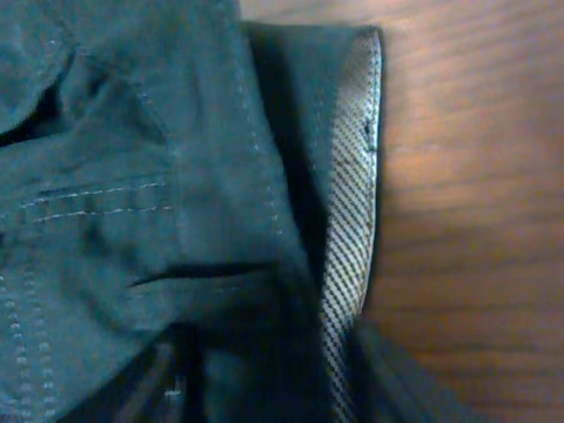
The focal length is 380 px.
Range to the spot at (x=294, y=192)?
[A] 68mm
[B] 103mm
[B]
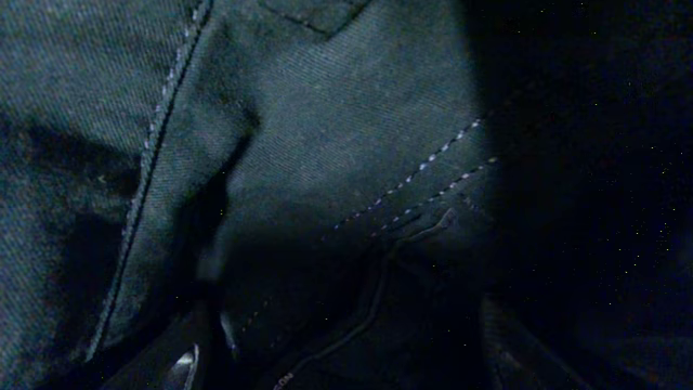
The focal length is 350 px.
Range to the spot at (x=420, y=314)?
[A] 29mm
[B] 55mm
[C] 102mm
[C]
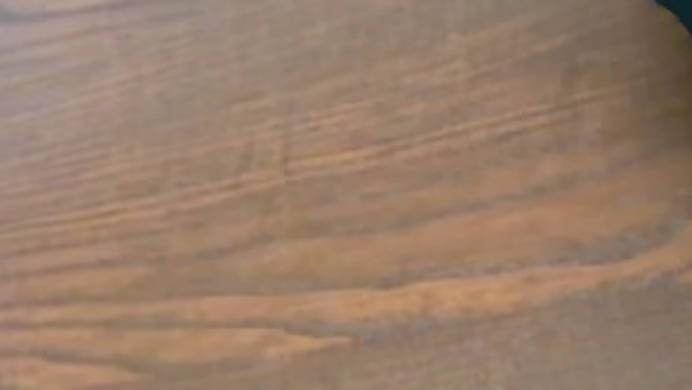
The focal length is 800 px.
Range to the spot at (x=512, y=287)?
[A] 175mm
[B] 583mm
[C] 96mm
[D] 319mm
[D]
